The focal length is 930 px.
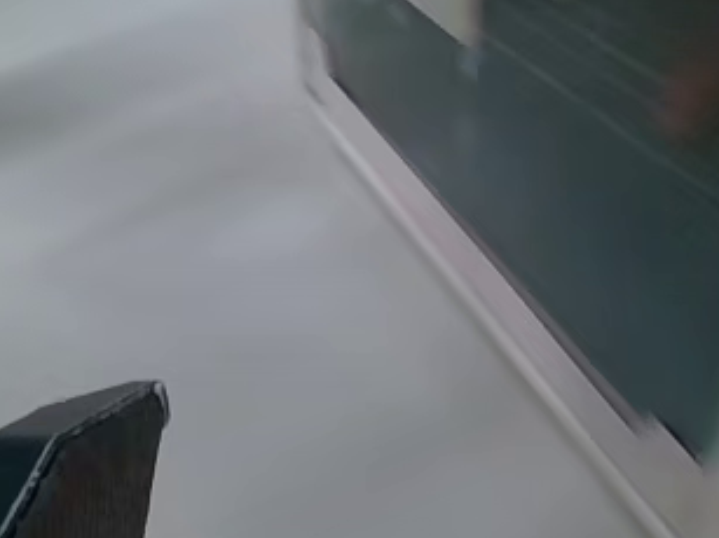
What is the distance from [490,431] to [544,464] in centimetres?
2.1

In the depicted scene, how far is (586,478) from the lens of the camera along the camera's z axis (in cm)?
27.9

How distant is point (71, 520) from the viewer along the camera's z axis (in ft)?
0.244

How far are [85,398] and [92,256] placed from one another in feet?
0.962

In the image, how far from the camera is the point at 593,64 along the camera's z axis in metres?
0.224

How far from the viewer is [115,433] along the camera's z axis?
0.087m

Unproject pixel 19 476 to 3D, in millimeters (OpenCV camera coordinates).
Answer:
(-27, 16, 72)

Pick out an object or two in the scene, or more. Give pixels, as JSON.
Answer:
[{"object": "door", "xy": [600, 155]}]

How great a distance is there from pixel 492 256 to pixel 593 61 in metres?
0.097

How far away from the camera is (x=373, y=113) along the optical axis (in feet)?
1.200

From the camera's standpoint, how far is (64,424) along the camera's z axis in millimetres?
82

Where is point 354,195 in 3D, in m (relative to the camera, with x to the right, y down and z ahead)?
(-0.002, -0.031, 0.400)

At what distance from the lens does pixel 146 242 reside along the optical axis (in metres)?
0.381

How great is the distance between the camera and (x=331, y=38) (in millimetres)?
382
